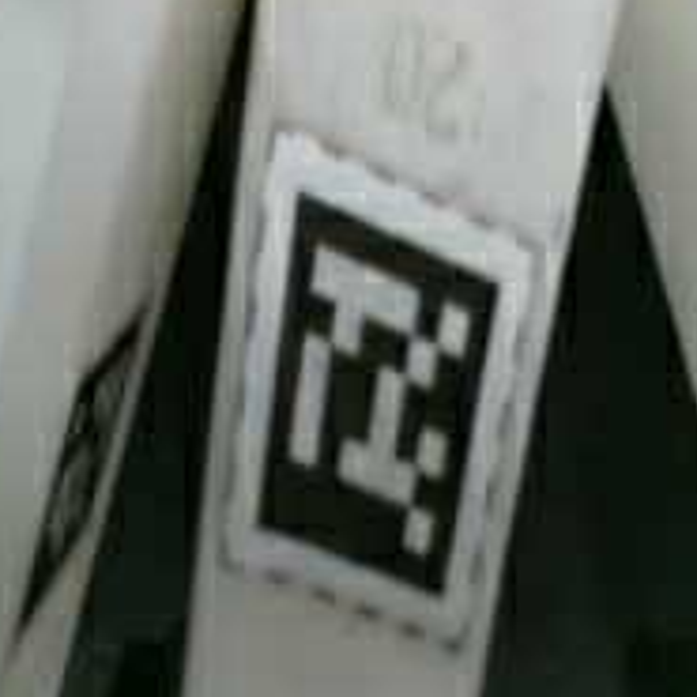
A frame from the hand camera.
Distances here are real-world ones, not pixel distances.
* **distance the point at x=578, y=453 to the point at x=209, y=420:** 2.2 inches
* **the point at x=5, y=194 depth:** 3.2 inches
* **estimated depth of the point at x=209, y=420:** 3.5 inches
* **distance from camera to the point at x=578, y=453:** 3.6 inches
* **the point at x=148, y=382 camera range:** 3.5 inches
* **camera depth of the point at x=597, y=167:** 3.3 inches
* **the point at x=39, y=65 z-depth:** 3.1 inches
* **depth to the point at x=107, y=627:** 3.5 inches
